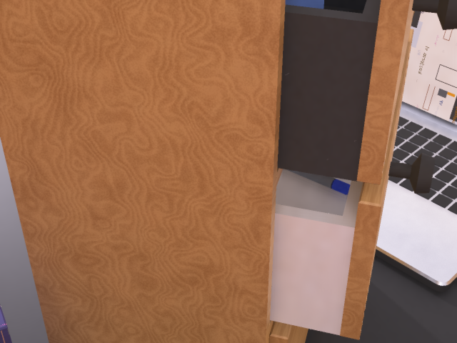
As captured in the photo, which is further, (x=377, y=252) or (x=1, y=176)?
(x=1, y=176)

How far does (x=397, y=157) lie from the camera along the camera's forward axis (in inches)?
30.95

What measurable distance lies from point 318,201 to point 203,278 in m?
0.149

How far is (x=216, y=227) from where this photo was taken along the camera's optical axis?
39.5cm

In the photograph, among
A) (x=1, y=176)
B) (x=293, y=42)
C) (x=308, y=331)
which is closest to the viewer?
(x=293, y=42)

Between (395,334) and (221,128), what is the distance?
332 millimetres

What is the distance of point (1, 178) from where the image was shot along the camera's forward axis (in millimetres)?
780

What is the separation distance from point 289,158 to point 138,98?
8.4 centimetres

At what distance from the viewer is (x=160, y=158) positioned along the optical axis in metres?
0.377

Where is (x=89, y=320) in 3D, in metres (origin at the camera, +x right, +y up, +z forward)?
(-0.093, -0.099, 0.478)

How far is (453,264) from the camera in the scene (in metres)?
0.657

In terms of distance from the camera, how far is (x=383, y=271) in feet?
2.186

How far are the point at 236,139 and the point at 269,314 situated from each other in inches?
5.21

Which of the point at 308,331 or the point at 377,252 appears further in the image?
the point at 377,252

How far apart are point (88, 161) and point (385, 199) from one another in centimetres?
41.4

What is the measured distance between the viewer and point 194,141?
1.192ft

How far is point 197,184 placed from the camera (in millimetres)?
380

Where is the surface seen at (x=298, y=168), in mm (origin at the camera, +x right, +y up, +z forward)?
(36, 2, 375)

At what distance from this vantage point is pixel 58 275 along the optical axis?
0.459m

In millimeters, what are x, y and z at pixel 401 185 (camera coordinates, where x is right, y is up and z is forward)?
(180, -15, 747)

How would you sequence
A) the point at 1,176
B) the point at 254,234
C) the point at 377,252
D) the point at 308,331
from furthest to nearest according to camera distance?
the point at 1,176 → the point at 377,252 → the point at 308,331 → the point at 254,234

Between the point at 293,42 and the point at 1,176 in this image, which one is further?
the point at 1,176

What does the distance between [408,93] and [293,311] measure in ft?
1.589
